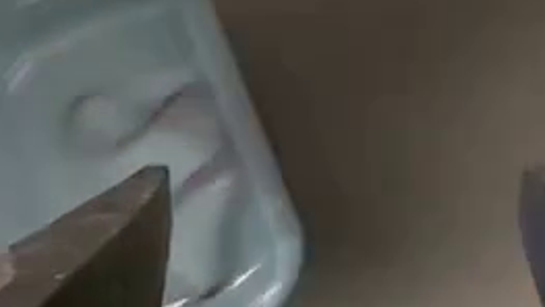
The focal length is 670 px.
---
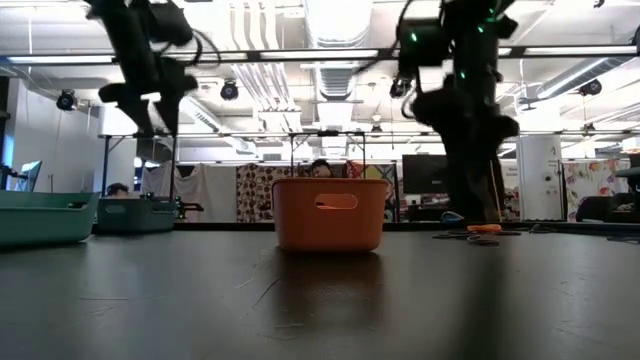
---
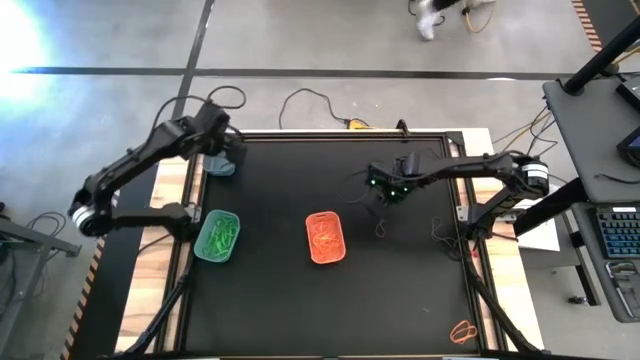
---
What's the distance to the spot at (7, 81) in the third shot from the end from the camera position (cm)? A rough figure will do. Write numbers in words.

twenty-nine centimetres

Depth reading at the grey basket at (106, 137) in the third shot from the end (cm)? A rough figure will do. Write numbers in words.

twenty-eight centimetres

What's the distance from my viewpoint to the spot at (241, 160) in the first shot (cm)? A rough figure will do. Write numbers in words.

twenty-nine centimetres

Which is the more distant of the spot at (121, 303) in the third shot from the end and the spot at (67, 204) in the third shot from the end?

the spot at (67, 204) in the third shot from the end

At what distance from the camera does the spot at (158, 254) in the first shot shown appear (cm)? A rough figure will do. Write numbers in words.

ten centimetres

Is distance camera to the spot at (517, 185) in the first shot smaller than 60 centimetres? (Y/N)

Y

